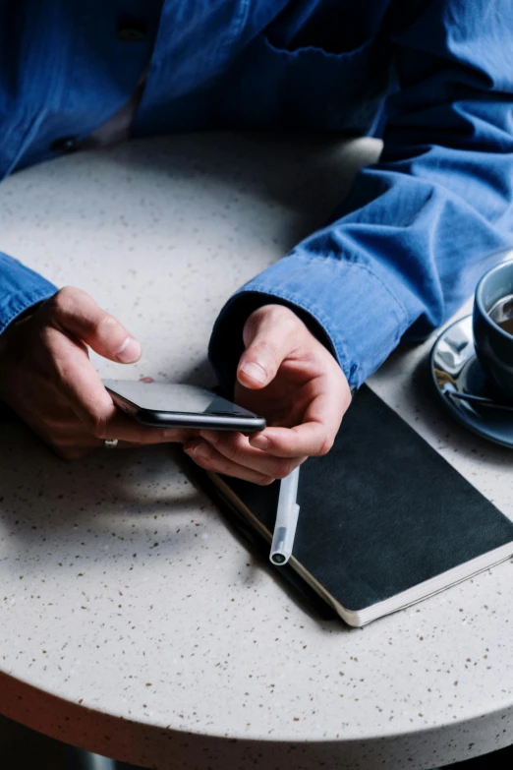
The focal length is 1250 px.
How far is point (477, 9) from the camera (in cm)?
114.7
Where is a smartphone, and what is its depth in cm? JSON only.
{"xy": [180, 407], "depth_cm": 85.1}
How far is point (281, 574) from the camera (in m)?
0.850
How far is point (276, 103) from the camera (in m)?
1.292
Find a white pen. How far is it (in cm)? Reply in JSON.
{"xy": [285, 519], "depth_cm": 86.7}
